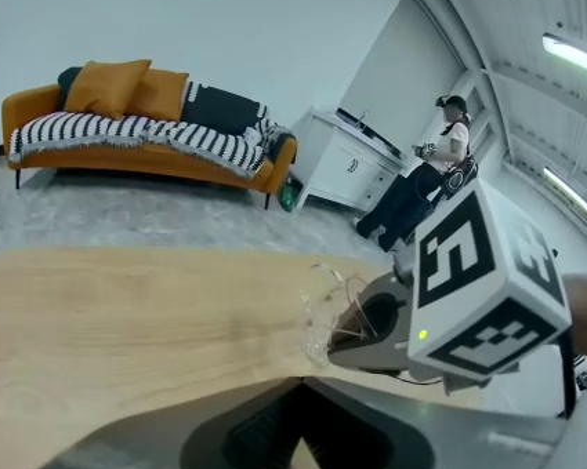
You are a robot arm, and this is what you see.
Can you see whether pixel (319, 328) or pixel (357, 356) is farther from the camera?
pixel (319, 328)
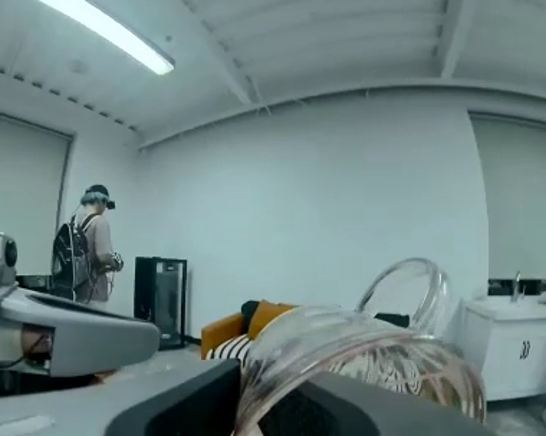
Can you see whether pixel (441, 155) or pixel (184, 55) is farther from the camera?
pixel (184, 55)
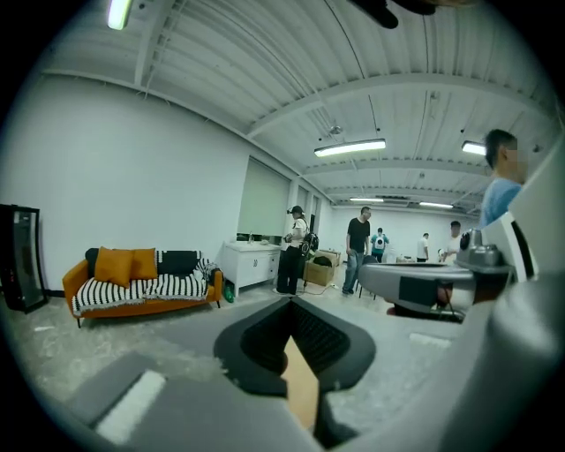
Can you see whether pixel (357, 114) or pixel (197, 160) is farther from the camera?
pixel (197, 160)
